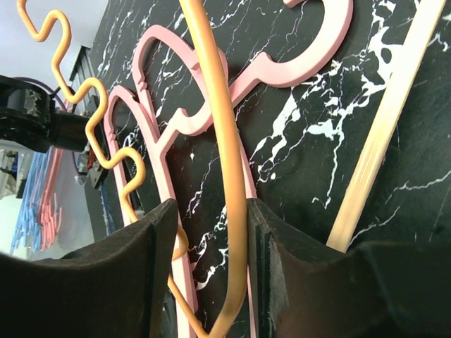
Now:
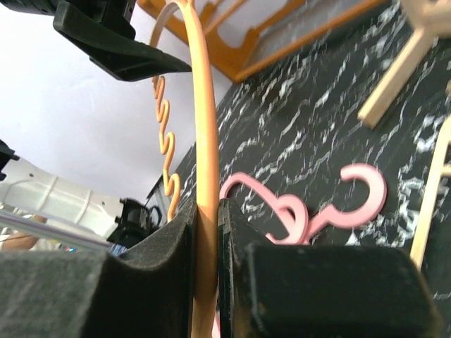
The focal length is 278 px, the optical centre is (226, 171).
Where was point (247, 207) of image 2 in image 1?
[164, 74]
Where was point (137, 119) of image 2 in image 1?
out of view
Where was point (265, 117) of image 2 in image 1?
out of view
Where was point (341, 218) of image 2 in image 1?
[277, 73]
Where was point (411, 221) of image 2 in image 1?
[384, 65]
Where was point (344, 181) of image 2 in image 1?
[289, 8]
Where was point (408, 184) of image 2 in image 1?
out of view
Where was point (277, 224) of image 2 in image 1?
[196, 93]
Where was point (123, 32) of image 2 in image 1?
out of view
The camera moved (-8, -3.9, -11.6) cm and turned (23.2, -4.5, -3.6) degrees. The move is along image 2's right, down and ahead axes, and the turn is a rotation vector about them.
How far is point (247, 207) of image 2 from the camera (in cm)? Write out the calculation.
Match in image 1: (164, 74)
Lens distortion: small
With the camera's turn undone = (164, 74) rotated by (-23.2, 4.5, 3.6) degrees = (192, 188)
Shift in x = 192 - 247 = -55 px
Pixels from centre = 192 - 226 = -34 px
Depth = (focal length * move right - pixels from centre * move ahead) / shift = (278 * (-8) - (-34) * (-11.6)) / (-55) = (-2224 - 394.4) / (-55) = -2618.4 / (-55) = 47.6 cm
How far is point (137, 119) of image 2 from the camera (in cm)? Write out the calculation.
Match in image 1: out of view, so can't triangulate
Depth by eye ≈ 76.8 cm
